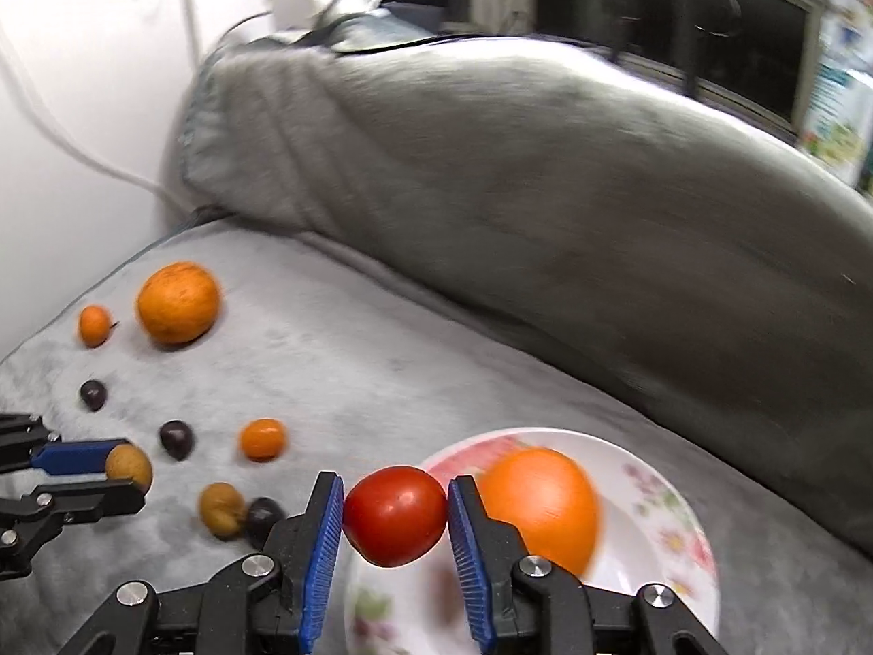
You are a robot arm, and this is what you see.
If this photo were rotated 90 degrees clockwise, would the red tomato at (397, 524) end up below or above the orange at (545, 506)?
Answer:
Above
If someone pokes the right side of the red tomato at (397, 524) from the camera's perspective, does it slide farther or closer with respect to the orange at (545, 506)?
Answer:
Farther
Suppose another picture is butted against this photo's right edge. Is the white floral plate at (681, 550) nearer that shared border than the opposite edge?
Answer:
Yes
